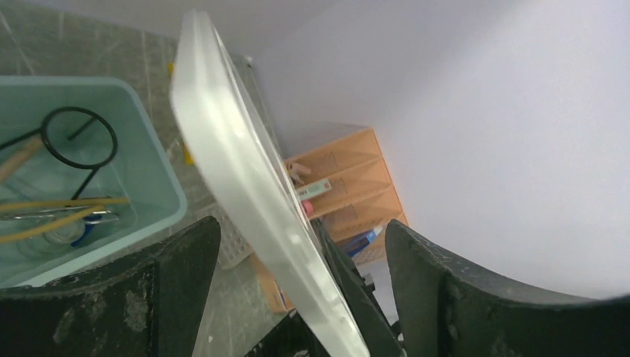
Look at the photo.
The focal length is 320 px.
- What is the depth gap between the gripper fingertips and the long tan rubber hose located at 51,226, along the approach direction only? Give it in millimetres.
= 104
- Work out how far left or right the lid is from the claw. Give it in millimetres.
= left 19
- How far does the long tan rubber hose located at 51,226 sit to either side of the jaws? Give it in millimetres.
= left 294
